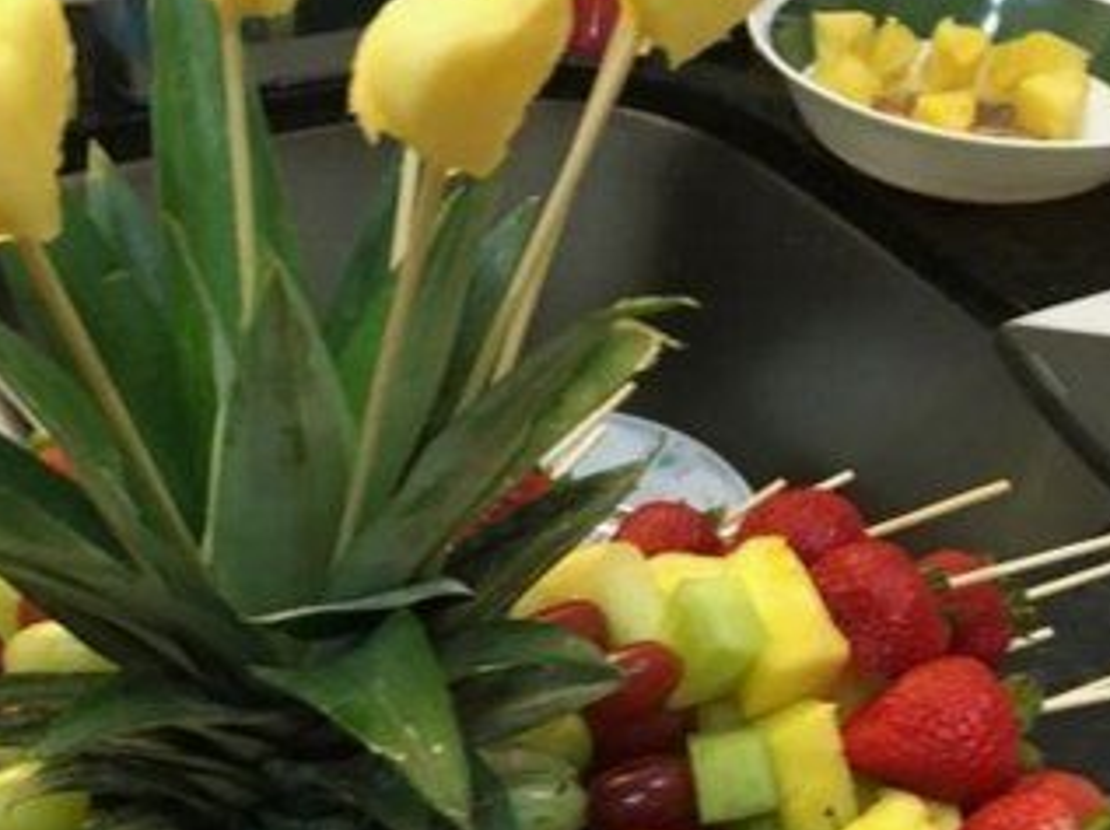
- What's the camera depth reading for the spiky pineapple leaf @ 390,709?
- 56.2 centimetres
